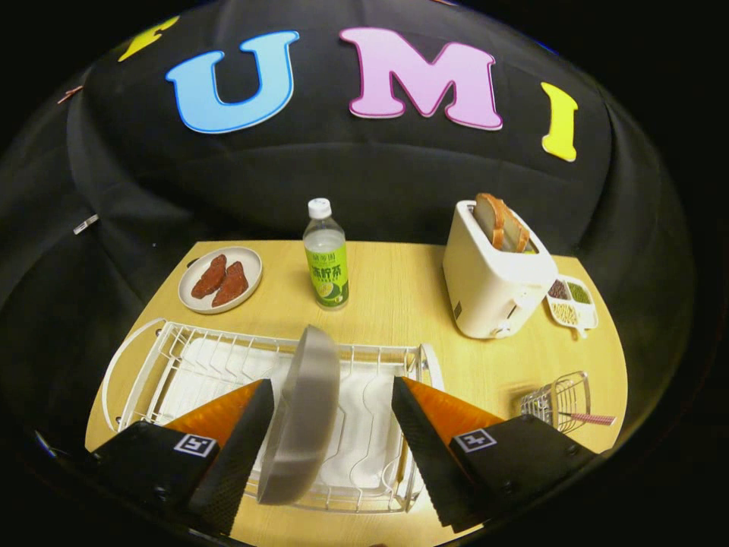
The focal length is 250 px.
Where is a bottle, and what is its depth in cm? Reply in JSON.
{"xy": [326, 254], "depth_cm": 33.1}
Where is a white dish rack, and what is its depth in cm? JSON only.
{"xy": [161, 365], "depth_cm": 35.0}
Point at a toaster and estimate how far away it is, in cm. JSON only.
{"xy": [497, 278], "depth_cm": 25.7}
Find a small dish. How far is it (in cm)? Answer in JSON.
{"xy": [222, 279], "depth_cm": 48.3}
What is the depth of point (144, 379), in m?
0.261
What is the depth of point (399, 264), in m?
0.508
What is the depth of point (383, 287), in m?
0.462
